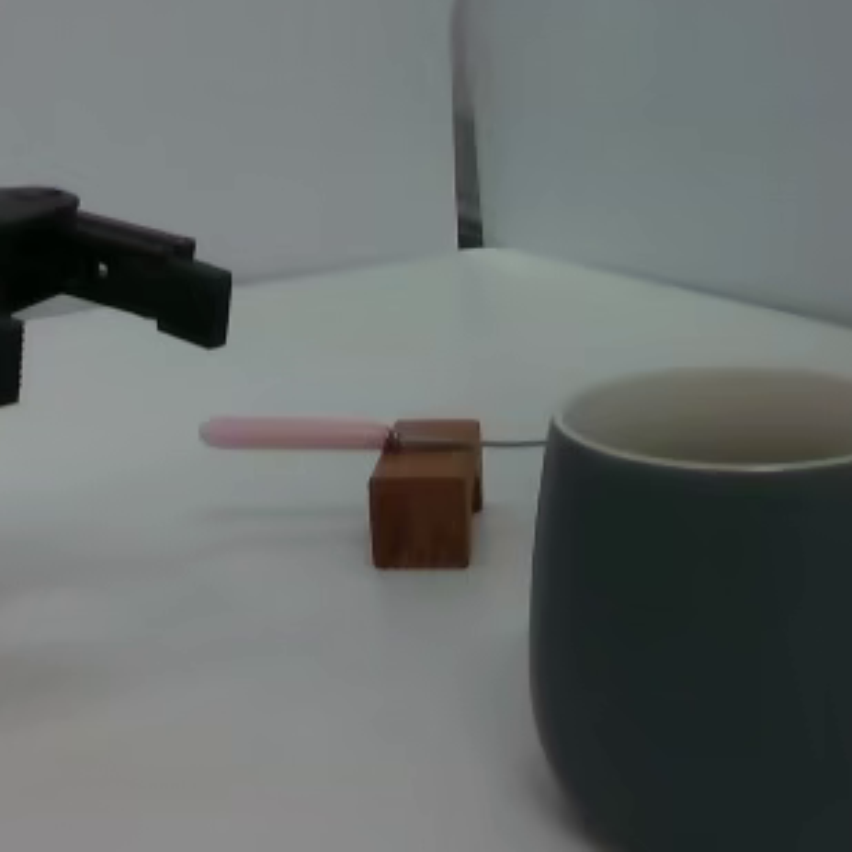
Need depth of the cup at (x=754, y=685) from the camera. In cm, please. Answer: 32.4
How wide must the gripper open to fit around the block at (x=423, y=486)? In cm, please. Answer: 3.5
